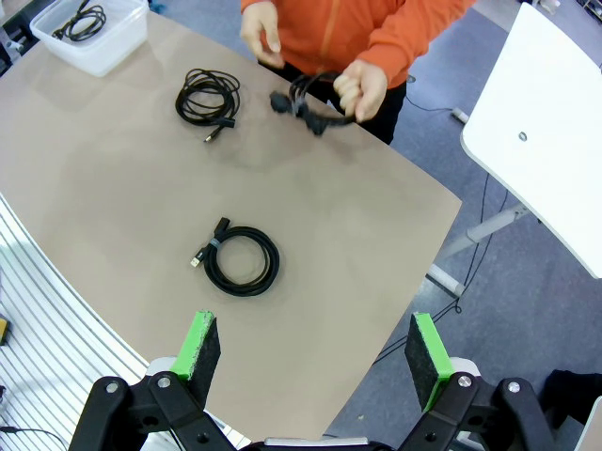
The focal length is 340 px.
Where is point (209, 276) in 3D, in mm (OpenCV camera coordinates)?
(-150, 72, 529)

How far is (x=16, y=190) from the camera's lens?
0.544 m

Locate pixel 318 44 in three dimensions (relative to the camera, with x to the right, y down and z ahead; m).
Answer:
(0.035, -0.425, 0.693)

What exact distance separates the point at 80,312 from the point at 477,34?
3.154 m

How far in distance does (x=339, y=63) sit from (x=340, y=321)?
22.62 inches

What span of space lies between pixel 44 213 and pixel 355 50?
74.3cm

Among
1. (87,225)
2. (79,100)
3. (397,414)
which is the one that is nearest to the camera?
(87,225)

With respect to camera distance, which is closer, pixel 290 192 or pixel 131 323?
pixel 131 323

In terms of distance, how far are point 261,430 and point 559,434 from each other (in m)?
1.986

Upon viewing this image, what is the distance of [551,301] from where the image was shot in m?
1.591

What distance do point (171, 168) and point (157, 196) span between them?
0.200ft

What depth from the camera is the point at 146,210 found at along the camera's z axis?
57.0cm

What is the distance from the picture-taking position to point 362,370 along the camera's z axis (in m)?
0.533

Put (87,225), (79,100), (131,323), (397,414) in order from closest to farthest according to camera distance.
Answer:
1. (131,323)
2. (87,225)
3. (79,100)
4. (397,414)

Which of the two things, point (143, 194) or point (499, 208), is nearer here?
point (143, 194)

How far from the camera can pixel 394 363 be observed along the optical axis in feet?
4.757

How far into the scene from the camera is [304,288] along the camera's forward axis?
1.852 feet

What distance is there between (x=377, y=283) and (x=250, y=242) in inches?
9.08

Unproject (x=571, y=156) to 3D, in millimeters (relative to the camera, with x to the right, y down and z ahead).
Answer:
(808, -228, 780)

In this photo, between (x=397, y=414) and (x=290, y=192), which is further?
(x=397, y=414)

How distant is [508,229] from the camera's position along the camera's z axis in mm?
1686

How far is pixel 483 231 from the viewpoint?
1036mm

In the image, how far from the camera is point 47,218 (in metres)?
0.538
